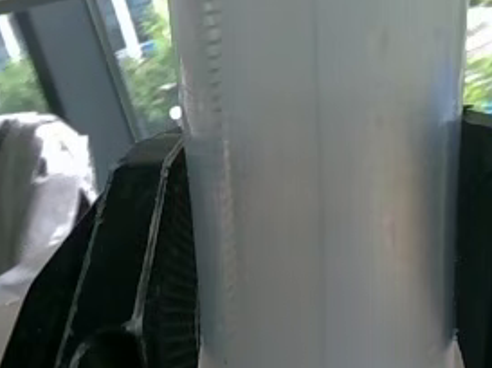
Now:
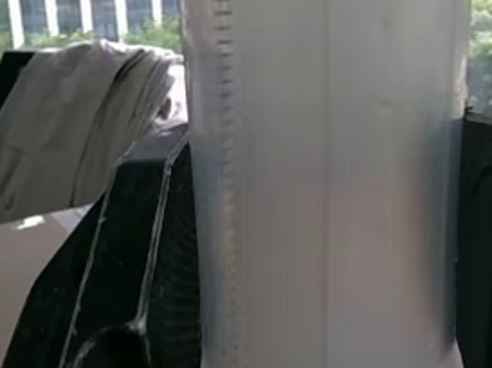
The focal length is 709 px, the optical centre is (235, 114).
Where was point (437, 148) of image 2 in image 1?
on the gripper
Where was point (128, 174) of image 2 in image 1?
on the gripper
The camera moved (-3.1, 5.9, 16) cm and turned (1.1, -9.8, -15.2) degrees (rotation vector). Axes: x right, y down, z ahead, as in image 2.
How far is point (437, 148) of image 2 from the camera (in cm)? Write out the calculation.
Same point in image 1: it moves with the camera, so can't triangulate
Estimated depth ≈ 7.9 cm
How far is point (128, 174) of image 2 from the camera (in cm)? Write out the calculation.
Same point in image 1: it moves with the camera, so can't triangulate
Estimated depth ≈ 7.9 cm
